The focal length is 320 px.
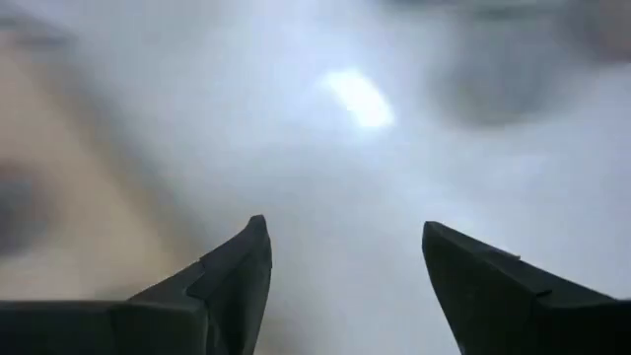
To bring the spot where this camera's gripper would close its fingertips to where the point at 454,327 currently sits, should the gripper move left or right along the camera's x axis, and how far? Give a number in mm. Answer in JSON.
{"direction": "right", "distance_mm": 26}

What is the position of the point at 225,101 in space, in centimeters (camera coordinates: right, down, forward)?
(-8.6, -7.2, 29.3)

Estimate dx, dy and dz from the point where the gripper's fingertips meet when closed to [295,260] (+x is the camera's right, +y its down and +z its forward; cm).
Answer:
(-3.3, 5.7, 19.1)

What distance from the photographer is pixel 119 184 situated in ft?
0.83

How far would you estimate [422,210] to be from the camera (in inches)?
11.74

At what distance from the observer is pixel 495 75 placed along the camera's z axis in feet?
0.96

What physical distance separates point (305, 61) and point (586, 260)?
323 millimetres

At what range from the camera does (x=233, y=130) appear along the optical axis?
0.29 metres

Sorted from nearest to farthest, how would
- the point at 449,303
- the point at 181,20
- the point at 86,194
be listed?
the point at 449,303 → the point at 86,194 → the point at 181,20

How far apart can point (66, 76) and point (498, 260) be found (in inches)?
14.34

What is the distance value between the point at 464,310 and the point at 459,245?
16 mm

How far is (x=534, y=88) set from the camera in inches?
11.54

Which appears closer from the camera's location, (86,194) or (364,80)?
(86,194)

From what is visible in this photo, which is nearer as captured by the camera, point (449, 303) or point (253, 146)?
point (449, 303)

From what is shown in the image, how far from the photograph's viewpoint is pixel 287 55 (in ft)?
0.95

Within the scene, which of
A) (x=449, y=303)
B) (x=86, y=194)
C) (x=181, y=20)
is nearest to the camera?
(x=449, y=303)

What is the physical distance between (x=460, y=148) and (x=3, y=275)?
1.295 ft

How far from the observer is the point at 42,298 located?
25.1 cm

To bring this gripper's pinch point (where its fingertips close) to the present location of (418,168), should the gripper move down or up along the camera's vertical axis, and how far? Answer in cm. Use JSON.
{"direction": "up", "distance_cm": 2.9}

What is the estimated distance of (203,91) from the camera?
292mm

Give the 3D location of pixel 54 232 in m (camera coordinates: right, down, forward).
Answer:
(-0.207, 0.041, 0.249)

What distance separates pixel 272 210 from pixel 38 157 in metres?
0.19

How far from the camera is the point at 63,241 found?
25.0 cm

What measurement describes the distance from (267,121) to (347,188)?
3.76 inches

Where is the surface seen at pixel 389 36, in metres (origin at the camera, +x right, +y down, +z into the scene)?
(0.064, -0.129, 0.291)

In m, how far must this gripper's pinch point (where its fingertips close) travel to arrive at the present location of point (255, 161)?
0.20
